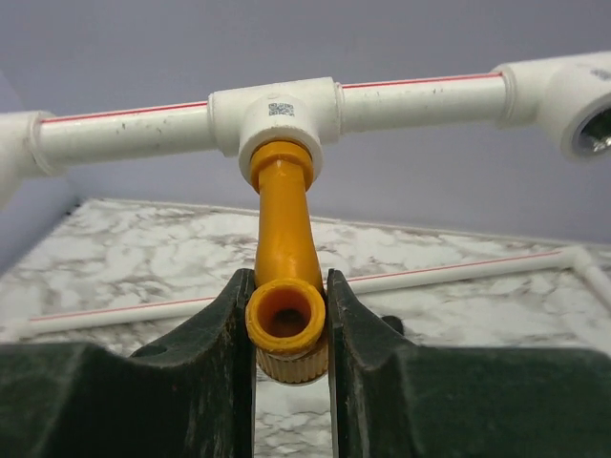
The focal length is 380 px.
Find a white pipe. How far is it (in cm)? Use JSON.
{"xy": [472, 97], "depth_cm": 18.4}
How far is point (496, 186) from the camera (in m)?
0.606
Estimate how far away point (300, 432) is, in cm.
43.2
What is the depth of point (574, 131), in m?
0.168
